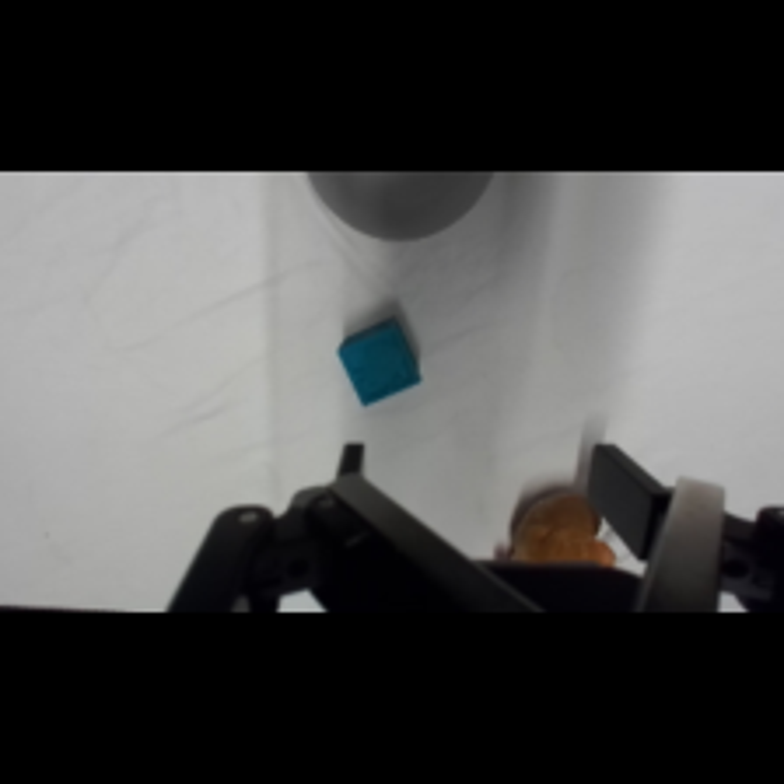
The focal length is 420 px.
Query: Planning a pinch grasp on the small teal-blue cube seen at x=379, y=362: how wide is it in cm? Number only.
Result: 6.1
Query: What is the distance between the camera and the small teal-blue cube seen at x=379, y=362 in cm? Number only.
Result: 36.0
Query: depth from camera for the grey bowl seen at x=400, y=197
(in cm) Number only.
Result: 36.2
